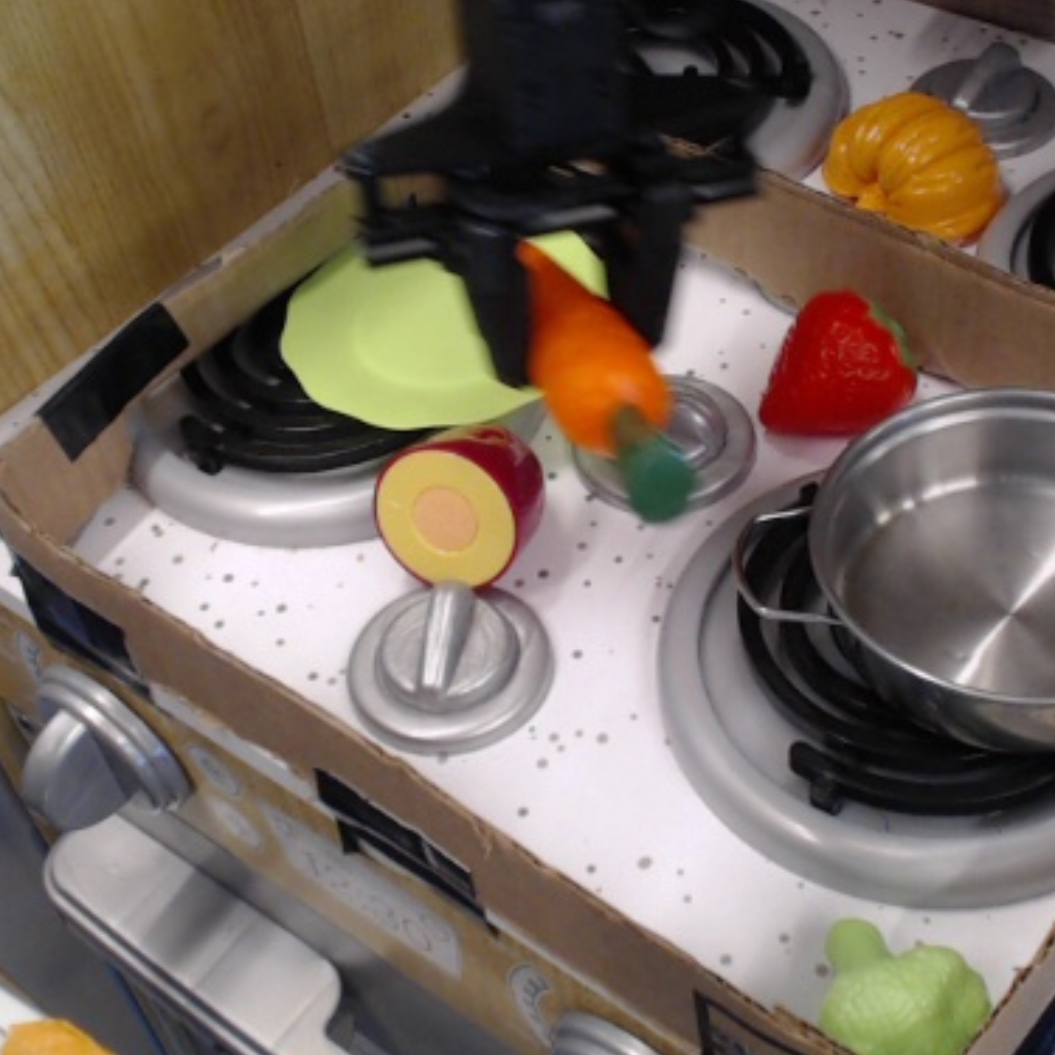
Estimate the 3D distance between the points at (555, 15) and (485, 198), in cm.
4.9
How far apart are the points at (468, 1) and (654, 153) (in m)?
0.056
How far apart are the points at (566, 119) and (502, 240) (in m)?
0.033
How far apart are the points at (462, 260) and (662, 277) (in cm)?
5.1
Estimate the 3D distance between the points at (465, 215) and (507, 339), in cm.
3.6
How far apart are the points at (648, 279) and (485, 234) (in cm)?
4.4
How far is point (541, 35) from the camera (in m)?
0.375
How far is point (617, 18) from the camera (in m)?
0.379
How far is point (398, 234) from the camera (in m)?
0.403
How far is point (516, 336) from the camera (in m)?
0.420
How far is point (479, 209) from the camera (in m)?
0.398
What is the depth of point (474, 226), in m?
0.396
